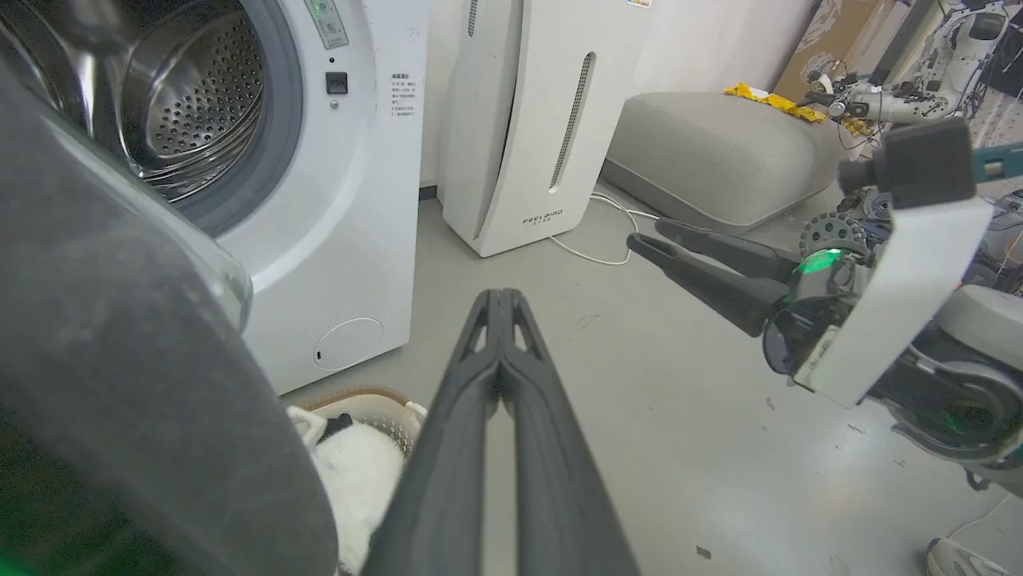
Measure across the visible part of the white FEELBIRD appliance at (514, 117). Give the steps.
True size ≈ 39.6 cm
Endpoints: (451, 106), (611, 136)
Apparent size = √((611 - 451)² + (136 - 106)²) = 163 px
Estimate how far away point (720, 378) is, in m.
0.86
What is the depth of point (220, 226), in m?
0.42
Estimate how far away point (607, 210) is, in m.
1.36
